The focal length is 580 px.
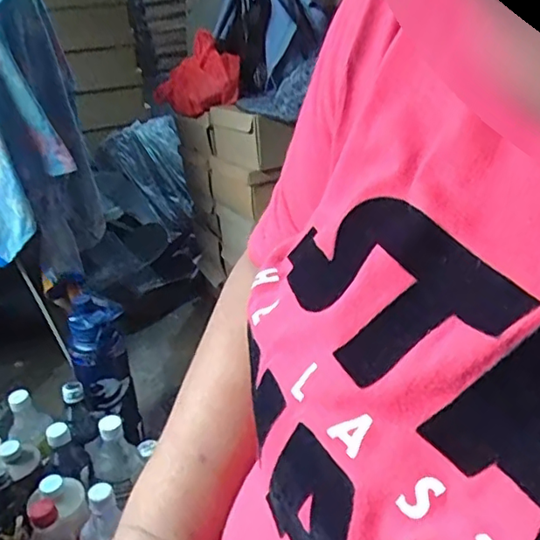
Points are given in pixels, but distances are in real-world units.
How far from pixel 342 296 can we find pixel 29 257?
3.174ft

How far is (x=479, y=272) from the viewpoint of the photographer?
164 mm

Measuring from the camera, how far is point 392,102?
211mm

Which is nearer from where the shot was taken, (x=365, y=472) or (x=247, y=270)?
(x=365, y=472)

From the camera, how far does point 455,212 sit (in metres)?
0.177

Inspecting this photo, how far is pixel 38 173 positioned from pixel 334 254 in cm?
82.7

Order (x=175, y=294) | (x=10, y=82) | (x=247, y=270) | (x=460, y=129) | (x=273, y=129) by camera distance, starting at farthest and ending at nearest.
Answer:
(x=175, y=294), (x=273, y=129), (x=10, y=82), (x=247, y=270), (x=460, y=129)

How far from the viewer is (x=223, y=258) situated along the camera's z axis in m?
1.302

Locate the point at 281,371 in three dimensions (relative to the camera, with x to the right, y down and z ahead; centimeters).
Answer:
(0.4, 3.4, 19.4)

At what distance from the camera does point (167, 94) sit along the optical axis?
1178mm

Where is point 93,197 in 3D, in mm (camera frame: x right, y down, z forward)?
(-333, -137, 1083)

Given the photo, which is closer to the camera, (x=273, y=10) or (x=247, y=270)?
(x=247, y=270)

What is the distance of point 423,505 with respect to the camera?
147mm

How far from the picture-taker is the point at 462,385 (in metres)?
0.148

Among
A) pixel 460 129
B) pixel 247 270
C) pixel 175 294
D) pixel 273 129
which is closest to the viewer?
pixel 460 129

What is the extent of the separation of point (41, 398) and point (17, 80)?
2.237ft

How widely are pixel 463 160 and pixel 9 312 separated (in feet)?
3.930

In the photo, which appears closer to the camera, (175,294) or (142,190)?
(175,294)

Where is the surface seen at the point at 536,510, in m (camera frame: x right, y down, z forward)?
(0.059, 0.053, 0.127)

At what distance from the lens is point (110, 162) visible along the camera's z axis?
1618 millimetres

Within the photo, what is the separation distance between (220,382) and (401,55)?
193 mm

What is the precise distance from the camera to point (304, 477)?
0.179 m

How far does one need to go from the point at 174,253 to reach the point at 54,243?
1.729 ft
